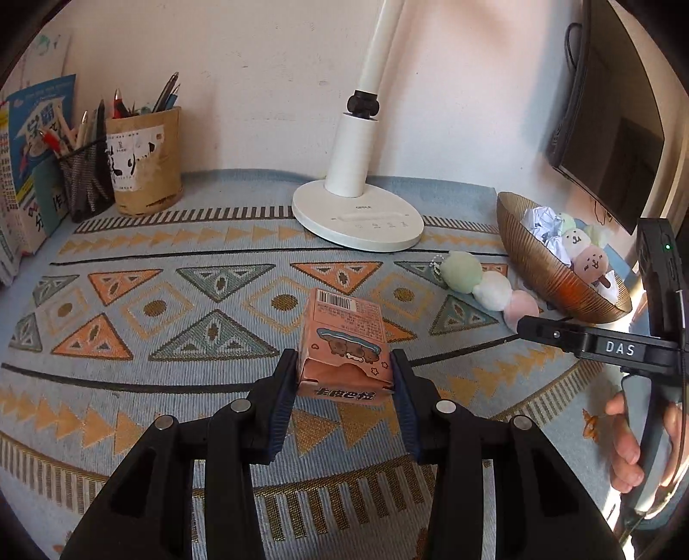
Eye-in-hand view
(1) Is the white desk lamp farther from the camera than the small pink carton, or is it the other way around?
Solution: It would be the white desk lamp.
(2) What would you say the width of the small pink carton is? A rough figure will do.
Solution: I'd estimate 4 cm.
(3) What is the distance between the camera and the brown paper-wrapped pen holder near 144,142? A rough figure will do.
Solution: That's 18 cm.
